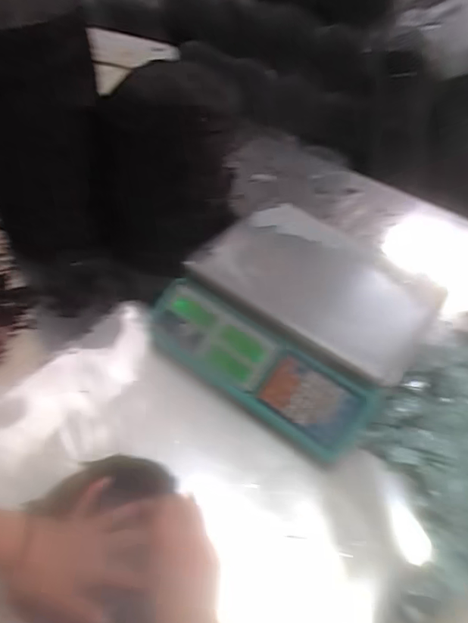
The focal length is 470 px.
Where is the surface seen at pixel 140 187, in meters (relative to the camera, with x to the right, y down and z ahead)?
(-0.140, -0.184, 0.705)

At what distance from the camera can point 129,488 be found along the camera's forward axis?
1.571 ft

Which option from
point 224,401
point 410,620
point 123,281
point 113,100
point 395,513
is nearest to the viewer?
point 410,620

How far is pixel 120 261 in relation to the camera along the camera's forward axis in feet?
2.564

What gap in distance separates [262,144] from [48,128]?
1.691ft

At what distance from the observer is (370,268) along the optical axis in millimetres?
696

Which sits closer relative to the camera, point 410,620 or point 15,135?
point 410,620

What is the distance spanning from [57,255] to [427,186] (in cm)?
118.8

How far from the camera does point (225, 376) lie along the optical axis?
0.615 m

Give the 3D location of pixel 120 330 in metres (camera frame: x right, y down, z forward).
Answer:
(-0.166, 0.028, 0.673)

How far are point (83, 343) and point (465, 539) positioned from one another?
0.547 m

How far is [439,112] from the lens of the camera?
4.550ft

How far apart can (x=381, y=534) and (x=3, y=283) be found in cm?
65.2

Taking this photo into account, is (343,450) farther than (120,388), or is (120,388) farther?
(120,388)

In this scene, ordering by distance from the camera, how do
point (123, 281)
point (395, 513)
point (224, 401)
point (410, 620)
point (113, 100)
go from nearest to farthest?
1. point (410, 620)
2. point (395, 513)
3. point (224, 401)
4. point (113, 100)
5. point (123, 281)

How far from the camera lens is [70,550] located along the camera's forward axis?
16.83 inches

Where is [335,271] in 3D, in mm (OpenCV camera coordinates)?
(149, -58, 701)

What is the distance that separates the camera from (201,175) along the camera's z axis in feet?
2.313

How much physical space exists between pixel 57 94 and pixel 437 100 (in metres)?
1.126

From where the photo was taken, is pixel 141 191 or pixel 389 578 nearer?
pixel 389 578

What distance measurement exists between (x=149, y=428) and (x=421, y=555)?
359mm

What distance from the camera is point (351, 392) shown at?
57.5cm

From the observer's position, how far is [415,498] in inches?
21.66
